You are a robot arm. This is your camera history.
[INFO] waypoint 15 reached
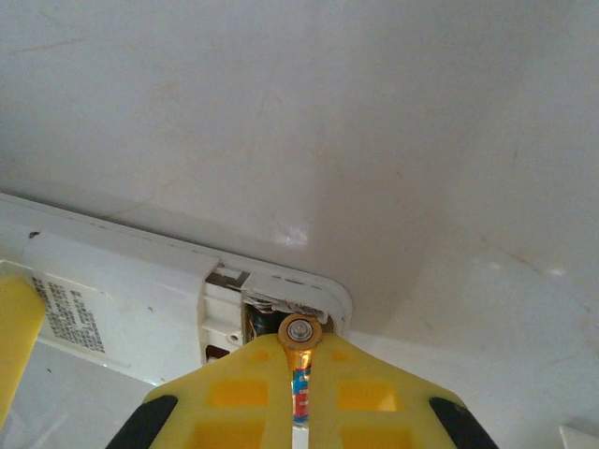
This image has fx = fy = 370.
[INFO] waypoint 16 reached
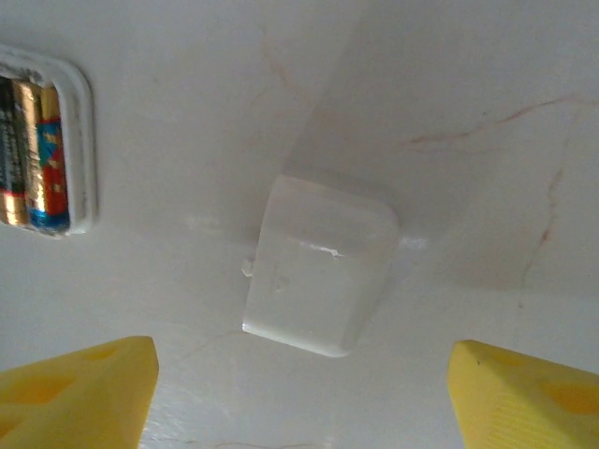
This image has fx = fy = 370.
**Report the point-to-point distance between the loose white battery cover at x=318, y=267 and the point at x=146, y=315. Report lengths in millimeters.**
About 74 mm.

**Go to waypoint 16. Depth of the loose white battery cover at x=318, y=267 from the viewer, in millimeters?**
It's 105 mm away.

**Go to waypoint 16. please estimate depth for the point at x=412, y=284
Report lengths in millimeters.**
Looks like 110 mm.

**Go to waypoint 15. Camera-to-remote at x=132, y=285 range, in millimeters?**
96 mm from the camera.

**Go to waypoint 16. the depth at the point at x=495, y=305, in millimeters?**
Maybe 108 mm.

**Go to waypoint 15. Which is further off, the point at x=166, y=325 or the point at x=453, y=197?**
The point at x=166, y=325 sits farther back.

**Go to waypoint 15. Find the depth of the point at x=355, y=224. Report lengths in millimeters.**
84 mm.

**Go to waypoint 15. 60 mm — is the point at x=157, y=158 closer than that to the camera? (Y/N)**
N.

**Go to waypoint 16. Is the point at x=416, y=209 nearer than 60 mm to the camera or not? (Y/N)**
N.

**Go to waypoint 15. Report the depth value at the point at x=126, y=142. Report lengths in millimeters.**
It's roughly 96 mm from the lens.

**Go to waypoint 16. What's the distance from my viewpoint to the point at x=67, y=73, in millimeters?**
Maybe 99 mm.

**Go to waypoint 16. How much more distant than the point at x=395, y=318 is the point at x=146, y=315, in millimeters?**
20 mm more distance.

